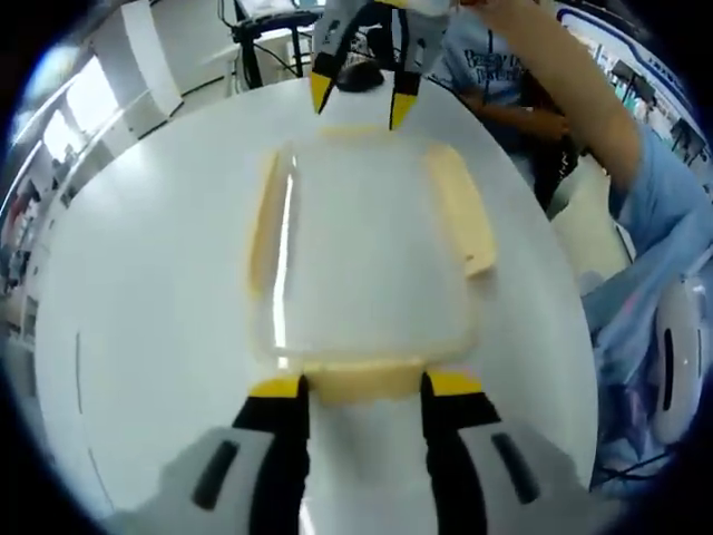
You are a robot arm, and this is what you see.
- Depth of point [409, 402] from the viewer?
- 11.1 centimetres or so.
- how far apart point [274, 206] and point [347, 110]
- Around 16.4 centimetres, point to point.
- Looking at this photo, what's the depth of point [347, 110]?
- Roughly 23.9 centimetres from the viewpoint.
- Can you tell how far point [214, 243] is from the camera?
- It's about 15.9 centimetres away.
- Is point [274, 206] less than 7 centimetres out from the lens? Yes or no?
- no
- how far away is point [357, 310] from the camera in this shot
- I'd estimate 13.6 centimetres.
